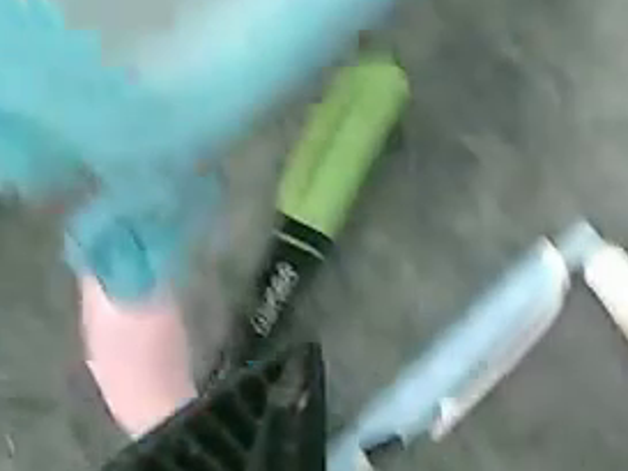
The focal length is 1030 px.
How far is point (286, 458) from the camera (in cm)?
11.8
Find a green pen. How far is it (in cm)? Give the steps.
Position in the image: (346, 132)
Edge pixels: (276, 204), (336, 234)
Span in the image = sqrt((336 - 276)**2 + (234 - 204)**2) = 67 px
Actual span ~ 1.4 cm
Depth = focal length * actual span / span in the image = 1030 * 1.4 / 67 = 21.5 cm
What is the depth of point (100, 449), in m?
0.220
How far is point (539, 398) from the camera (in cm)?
23.8
